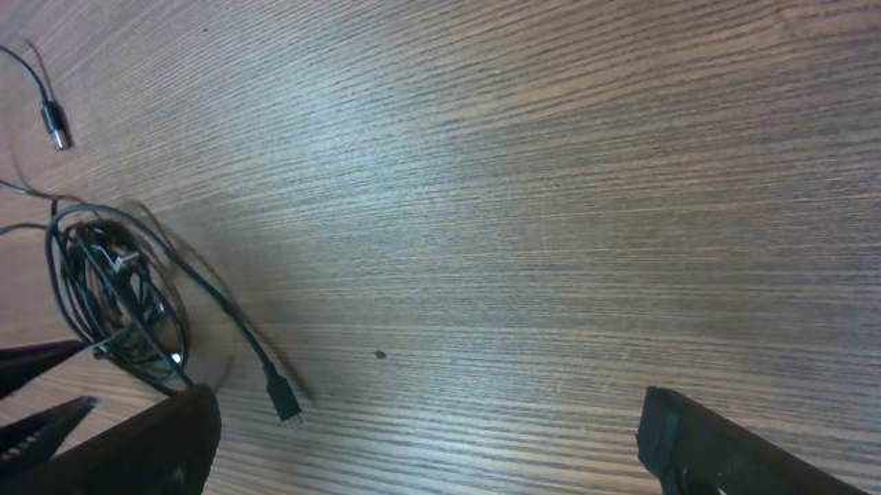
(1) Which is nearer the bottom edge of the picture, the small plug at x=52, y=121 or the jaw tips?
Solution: the jaw tips
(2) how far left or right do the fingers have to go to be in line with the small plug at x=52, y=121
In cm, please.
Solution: left 27.3 cm
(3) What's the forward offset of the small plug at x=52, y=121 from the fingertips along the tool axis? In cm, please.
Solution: 24.8 cm
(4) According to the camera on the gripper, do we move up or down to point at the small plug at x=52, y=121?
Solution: up
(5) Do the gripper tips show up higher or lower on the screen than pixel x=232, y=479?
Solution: higher
